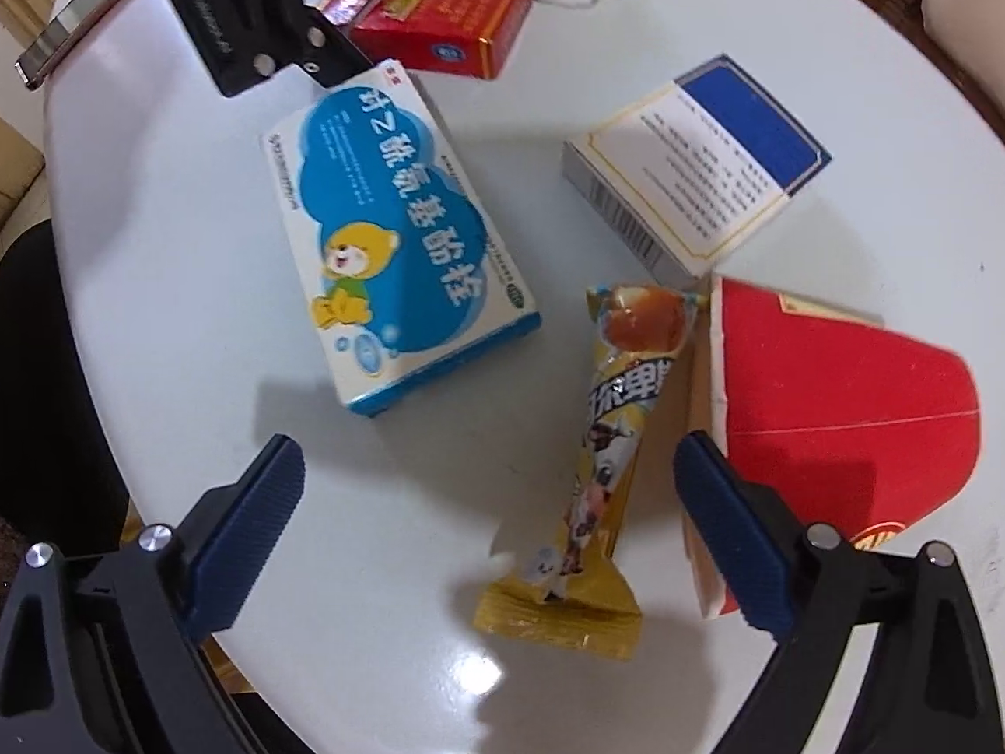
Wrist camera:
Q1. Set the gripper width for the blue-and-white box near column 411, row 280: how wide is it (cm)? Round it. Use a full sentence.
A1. For the blue-and-white box near column 411, row 280, the width is 6 cm.

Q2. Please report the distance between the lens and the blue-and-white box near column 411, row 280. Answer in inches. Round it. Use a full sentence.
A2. From the viewpoint of this photo, the blue-and-white box near column 411, row 280 is 5 in away.

